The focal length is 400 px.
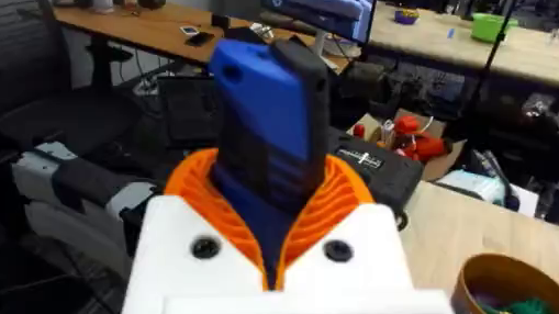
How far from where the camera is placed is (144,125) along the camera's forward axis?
239.7 centimetres

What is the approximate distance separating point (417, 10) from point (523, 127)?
1.027 meters

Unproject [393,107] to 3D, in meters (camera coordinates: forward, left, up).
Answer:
(2.772, -0.774, 0.342)

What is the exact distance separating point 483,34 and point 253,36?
1412 mm

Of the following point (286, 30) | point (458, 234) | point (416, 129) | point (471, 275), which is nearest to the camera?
point (471, 275)

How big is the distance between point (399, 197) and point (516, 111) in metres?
2.120

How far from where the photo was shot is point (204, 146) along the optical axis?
0.896m

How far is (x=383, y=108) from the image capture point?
2.684m

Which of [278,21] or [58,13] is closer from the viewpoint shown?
[58,13]

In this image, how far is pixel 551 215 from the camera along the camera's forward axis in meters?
2.297

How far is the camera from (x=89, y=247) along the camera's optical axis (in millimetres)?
468

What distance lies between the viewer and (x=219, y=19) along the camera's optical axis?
6.087 feet

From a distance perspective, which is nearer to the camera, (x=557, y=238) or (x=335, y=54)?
(x=557, y=238)

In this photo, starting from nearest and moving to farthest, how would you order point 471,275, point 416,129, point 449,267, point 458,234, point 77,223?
1. point 77,223
2. point 471,275
3. point 449,267
4. point 458,234
5. point 416,129

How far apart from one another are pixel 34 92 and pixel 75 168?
1454mm

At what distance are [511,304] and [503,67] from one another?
174.7 centimetres

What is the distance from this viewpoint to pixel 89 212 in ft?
1.433

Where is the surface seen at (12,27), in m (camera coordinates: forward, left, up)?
(1.513, 1.053, 0.509)

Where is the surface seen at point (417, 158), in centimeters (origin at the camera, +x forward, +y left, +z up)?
(116.2, -39.0, -0.4)

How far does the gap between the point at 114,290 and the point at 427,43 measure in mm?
1898

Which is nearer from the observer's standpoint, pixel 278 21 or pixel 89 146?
pixel 89 146

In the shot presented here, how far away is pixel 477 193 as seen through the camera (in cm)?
91.2

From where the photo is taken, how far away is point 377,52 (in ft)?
6.901
